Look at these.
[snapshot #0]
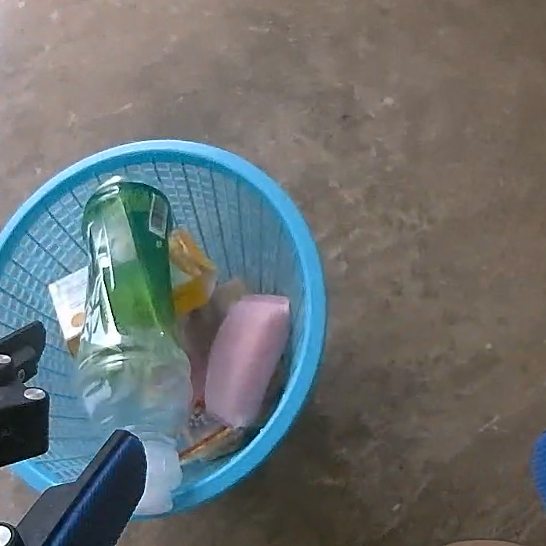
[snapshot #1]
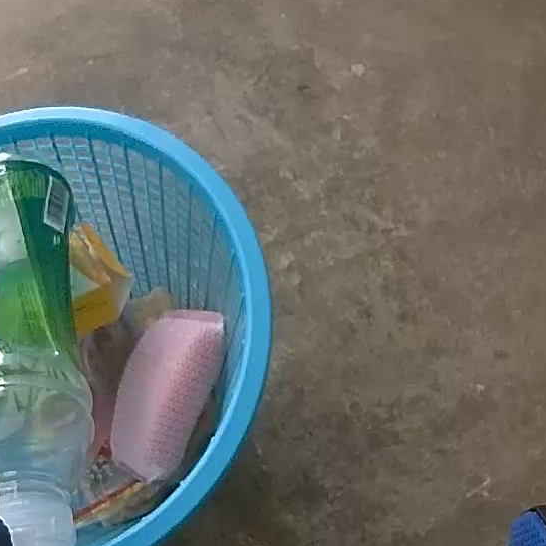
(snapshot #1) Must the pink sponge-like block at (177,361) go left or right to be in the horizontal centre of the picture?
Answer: Right.
